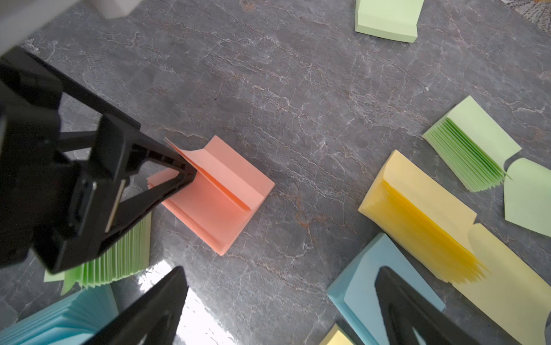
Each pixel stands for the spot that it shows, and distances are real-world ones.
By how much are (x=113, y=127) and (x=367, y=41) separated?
0.294m

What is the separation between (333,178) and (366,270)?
8.7cm

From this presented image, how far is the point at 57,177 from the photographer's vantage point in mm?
84

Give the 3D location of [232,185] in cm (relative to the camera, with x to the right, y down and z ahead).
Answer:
(-4.6, 1.6, 18.8)

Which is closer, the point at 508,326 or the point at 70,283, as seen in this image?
the point at 70,283

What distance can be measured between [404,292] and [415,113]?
0.230 m

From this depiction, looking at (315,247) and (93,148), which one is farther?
(315,247)

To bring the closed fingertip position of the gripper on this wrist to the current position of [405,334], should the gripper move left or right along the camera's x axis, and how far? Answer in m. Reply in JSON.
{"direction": "right", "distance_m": 0.051}

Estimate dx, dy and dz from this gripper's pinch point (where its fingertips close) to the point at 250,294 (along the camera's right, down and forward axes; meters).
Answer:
(-0.029, 0.061, 0.088)

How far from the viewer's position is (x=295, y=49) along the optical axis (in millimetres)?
250

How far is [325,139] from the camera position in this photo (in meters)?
0.225

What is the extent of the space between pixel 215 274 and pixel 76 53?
282 mm

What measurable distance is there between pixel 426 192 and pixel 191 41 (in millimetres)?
320

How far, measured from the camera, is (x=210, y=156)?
190mm

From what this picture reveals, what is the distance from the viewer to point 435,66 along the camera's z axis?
0.852 feet

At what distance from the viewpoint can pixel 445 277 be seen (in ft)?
0.615

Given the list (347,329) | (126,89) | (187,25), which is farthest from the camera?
(187,25)

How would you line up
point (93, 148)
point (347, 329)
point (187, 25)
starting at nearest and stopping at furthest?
1. point (93, 148)
2. point (347, 329)
3. point (187, 25)

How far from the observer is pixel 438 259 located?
179 millimetres

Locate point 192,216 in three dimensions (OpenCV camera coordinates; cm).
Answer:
(-7.4, 3.8, 16.4)

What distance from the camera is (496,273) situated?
0.652ft

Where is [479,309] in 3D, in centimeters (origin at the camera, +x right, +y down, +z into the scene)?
(19.8, 13.2, 19.3)

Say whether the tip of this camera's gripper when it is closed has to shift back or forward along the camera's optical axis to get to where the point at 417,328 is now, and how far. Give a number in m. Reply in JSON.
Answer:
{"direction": "back", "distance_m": 0.025}

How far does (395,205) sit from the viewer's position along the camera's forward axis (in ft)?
0.560

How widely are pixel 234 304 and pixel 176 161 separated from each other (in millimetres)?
134

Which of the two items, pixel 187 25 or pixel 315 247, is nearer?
pixel 315 247

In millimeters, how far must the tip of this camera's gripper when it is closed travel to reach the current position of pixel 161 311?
52
